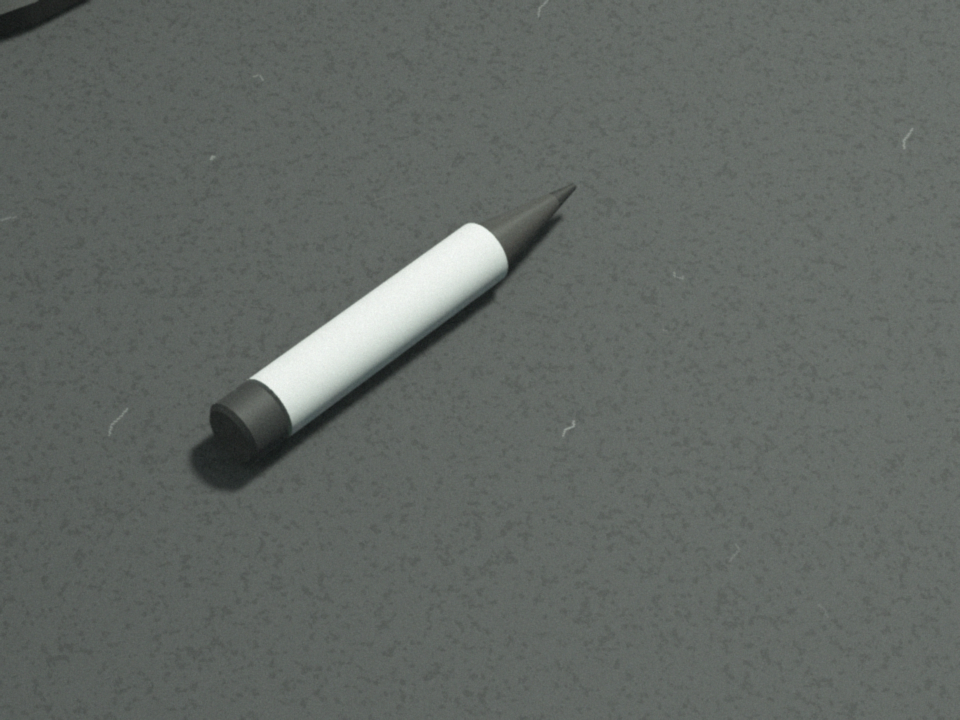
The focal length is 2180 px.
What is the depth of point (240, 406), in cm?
40.7
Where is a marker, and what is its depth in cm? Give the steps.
Pixel: (375, 330)
Edges: (378, 287), (416, 341)
Span in pixels = √((416 - 378)² + (341 - 287)²) = 66 px
True span ≈ 1.3 cm
Distance = focal length · true span / span in pixels = 2180 · 1.3 / 66 = 42.9 cm
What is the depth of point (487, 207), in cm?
46.4
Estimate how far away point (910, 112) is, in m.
0.494
